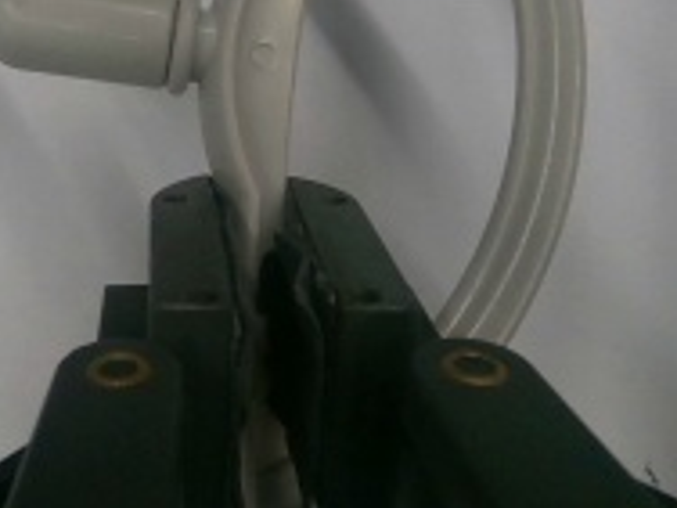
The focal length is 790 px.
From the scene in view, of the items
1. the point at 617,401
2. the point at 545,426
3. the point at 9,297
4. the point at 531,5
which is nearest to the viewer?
the point at 545,426

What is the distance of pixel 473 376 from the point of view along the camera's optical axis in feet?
0.240

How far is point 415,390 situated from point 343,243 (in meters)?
0.020

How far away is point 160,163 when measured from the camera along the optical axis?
0.136 metres

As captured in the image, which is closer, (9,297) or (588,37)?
(9,297)

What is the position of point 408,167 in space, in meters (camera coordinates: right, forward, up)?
(0.012, 0.146, 0.016)

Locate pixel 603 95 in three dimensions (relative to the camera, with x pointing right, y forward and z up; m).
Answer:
(0.048, 0.156, 0.030)

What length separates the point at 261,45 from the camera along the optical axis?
0.089m

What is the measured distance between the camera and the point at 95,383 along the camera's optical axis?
6.5cm

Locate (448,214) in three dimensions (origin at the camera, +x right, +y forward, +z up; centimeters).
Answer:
(1.9, 14.6, 0.7)

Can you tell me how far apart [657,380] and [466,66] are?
6.4 centimetres

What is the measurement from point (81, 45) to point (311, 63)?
6.9 centimetres

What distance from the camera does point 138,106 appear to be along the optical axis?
13.6cm

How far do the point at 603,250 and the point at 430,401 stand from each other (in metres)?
0.092

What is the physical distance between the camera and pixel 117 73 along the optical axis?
83 mm

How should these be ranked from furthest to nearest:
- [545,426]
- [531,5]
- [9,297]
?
[9,297] > [531,5] > [545,426]

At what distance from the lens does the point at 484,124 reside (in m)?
0.150

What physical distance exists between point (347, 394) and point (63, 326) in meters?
0.070

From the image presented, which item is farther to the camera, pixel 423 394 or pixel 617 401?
pixel 617 401

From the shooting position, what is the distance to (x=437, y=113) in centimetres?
14.8

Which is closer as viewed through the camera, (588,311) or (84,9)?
(84,9)

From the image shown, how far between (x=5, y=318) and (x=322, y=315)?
7.3 centimetres

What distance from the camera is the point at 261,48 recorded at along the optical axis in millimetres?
88
